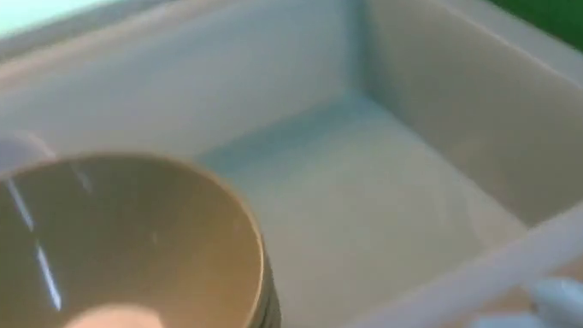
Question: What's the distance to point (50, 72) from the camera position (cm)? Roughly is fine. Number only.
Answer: 50

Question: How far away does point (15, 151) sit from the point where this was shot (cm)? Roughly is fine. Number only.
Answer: 52

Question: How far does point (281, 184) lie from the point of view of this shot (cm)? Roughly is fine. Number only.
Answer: 55

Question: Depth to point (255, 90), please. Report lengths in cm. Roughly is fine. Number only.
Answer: 57

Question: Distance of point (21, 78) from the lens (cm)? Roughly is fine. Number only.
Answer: 50

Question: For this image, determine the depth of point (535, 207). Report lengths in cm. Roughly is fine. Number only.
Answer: 47

